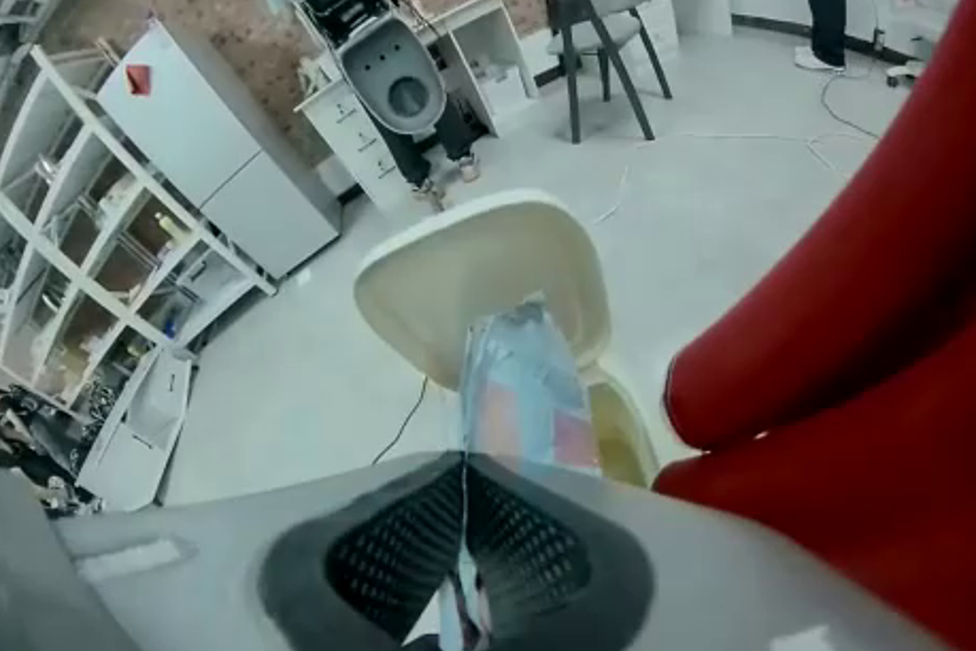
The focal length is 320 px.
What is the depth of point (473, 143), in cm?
182.8
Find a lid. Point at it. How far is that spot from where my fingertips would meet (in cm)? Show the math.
Where the fingertips would meet: pixel (442, 448), depth ≈ 10.7 cm
Lid: pixel (485, 256), depth ≈ 20.6 cm
Ahead = object depth - fingertip depth = 20.6 - 10.7 = 9.9 cm
Right of the fingertips ≈ 2.2 cm
Down from the fingertips ≈ -8.0 cm
Total distance = √(ahead² + right² + down²) = √(9.9² + 2.2² + (-8.0)²) = 12.9 cm
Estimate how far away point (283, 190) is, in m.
1.551
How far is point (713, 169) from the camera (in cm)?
89.6
